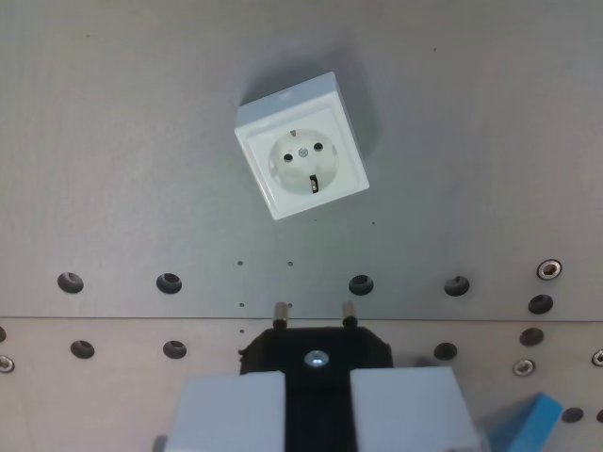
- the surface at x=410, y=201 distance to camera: 0.39m
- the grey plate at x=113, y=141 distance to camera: 0.37m
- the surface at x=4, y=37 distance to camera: 0.34m
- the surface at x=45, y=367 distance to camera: 0.45m
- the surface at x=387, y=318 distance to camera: 0.43m
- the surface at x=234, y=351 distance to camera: 0.44m
